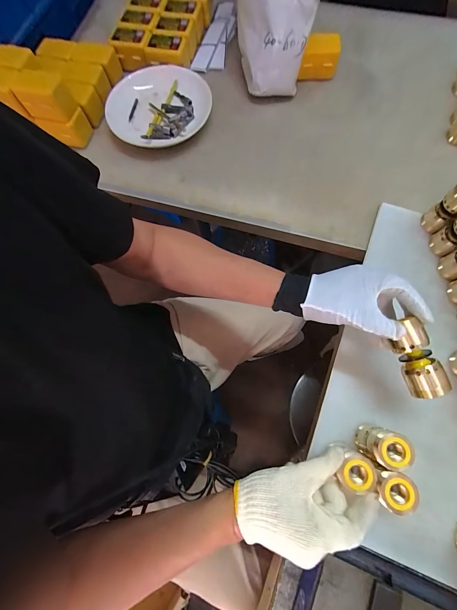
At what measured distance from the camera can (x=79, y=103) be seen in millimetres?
507

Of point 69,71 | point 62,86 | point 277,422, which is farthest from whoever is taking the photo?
point 277,422

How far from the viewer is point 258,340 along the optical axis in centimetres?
61.3

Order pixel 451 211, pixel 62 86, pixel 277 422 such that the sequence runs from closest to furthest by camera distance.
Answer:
pixel 451 211
pixel 62 86
pixel 277 422

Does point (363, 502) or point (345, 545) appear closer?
point (345, 545)

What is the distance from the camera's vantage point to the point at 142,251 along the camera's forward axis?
0.384m

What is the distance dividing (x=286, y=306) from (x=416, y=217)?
12.10 inches

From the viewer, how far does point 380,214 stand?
47.5 cm

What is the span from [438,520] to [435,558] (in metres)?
0.043

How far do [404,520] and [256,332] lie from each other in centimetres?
36.8

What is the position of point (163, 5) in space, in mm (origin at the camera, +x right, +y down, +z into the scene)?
(-136, -627, 577)

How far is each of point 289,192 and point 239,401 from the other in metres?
0.829

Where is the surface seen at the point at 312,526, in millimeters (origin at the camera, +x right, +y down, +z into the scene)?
(84, 221, 276)

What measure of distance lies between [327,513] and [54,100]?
73.7 cm

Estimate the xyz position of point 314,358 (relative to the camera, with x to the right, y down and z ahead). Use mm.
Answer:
(341, 213, 1093)

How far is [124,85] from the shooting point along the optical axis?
53.8cm

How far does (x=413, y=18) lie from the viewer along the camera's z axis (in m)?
0.596

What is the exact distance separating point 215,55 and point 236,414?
3.494 feet

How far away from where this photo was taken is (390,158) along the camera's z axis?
0.507 meters

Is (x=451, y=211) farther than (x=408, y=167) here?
No

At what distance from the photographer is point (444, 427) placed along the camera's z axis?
0.371m

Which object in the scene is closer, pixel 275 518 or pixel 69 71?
pixel 275 518

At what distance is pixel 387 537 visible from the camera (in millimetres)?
355
